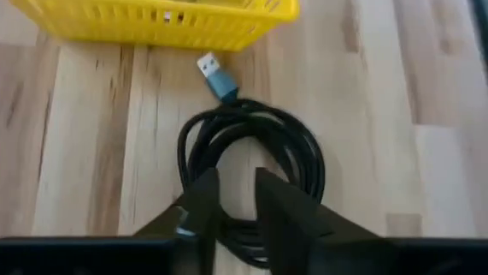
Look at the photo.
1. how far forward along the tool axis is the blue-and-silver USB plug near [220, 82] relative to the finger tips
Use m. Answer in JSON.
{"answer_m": 0.09}
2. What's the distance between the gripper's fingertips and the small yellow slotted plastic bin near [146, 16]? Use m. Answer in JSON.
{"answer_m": 0.10}
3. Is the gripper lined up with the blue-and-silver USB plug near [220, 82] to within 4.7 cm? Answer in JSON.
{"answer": true}
